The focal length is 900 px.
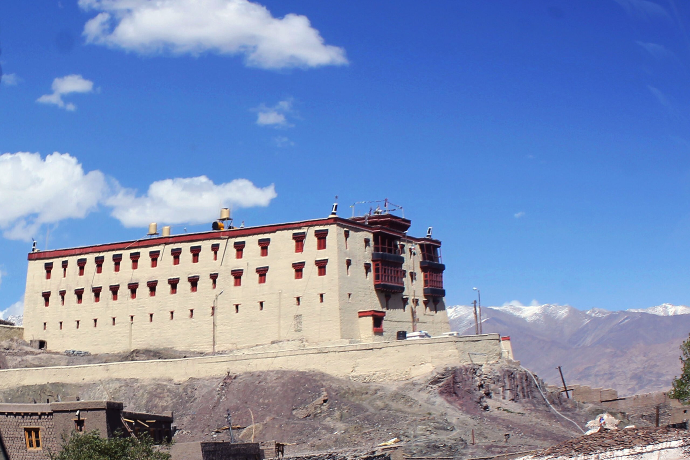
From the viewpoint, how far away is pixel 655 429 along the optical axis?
703 inches

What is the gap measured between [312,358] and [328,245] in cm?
1091

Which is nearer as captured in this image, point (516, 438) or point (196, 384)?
point (516, 438)

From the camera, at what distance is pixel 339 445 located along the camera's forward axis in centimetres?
5291

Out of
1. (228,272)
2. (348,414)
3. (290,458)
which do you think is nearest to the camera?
(290,458)

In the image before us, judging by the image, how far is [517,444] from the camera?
5250 cm

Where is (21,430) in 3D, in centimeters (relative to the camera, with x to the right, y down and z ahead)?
(-1510, 934, 4188)

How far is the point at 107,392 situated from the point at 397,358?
72.7 ft

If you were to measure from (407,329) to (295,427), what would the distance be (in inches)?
826

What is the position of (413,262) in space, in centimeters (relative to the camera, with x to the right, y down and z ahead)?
(606, 291, 7962)

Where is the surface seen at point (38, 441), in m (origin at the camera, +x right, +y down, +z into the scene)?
(-14.13, 9.73, 41.41)

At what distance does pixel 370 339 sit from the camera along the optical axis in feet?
233

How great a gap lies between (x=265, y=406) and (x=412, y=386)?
33.0 feet

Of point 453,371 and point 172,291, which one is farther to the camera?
point 172,291

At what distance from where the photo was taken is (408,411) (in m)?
57.8

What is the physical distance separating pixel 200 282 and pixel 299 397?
19160 millimetres

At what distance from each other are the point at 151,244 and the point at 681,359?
4565cm

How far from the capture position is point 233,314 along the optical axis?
7419 cm

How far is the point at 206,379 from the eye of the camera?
6619 cm

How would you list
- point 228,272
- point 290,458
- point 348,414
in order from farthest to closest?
point 228,272 → point 348,414 → point 290,458

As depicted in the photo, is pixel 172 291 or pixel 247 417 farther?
pixel 172 291

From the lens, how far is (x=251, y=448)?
46.7m

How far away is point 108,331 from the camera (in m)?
79.1
